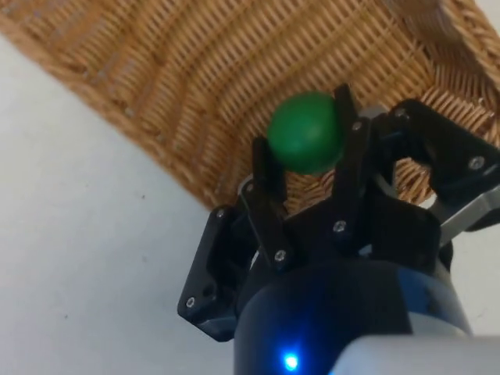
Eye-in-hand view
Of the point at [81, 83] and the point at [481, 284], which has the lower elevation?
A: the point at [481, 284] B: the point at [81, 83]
A
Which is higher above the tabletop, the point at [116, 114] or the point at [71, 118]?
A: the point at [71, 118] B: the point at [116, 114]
B
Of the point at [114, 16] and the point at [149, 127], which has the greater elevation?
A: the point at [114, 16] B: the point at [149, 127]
B
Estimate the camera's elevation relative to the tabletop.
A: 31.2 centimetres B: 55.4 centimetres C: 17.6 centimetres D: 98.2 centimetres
A
